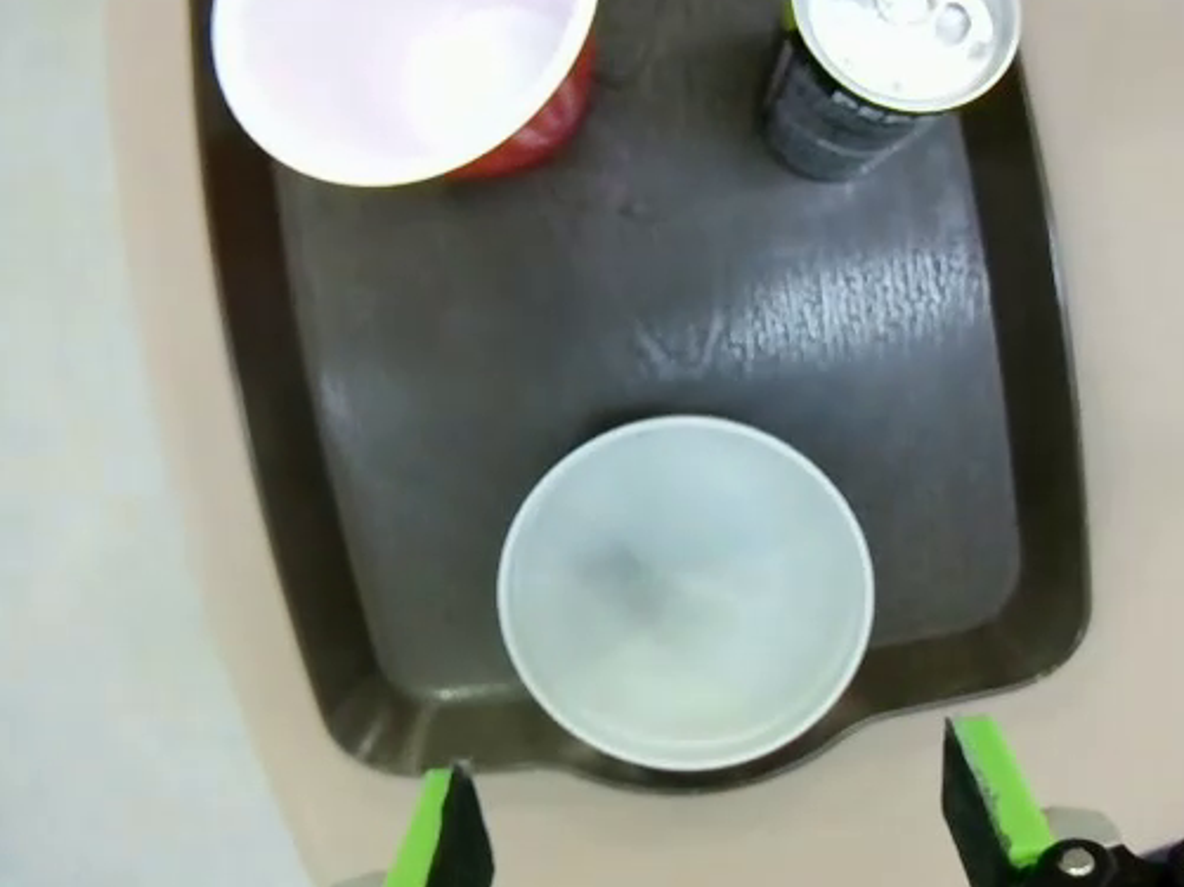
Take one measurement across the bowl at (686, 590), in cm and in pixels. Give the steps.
Physical size ≈ 12.3 cm
Edges: (685, 417), (685, 772)
Size in pixels = 772 - 417 = 355 px
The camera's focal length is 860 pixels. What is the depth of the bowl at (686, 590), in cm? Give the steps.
Distance = focal length * physical size / size in pixels = 860 * 12.3 / 355 = 29.8 cm
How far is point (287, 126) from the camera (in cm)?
17.4
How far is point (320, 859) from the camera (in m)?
0.329
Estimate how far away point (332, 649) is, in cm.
30.6
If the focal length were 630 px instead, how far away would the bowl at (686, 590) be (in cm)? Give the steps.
Distance = focal length * physical size / size in pixels = 630 * 12.3 / 355 = 21.8 cm
